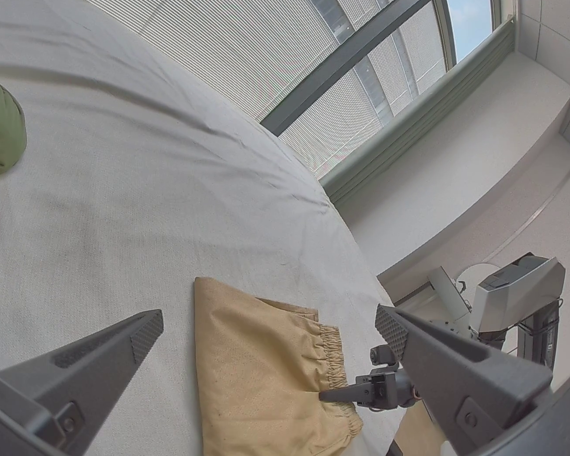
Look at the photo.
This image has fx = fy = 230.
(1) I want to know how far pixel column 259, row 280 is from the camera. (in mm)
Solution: Its depth is about 397 millimeters.
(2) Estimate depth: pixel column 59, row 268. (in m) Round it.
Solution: Maybe 0.15 meters.
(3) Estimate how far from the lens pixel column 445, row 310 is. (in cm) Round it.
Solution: Approximately 200 centimeters.
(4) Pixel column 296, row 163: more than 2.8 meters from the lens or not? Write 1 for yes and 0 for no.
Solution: 0
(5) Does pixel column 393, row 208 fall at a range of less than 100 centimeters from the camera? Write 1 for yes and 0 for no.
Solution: 0
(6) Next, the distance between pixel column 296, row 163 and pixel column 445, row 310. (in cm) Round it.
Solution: My estimate is 209 centimeters.
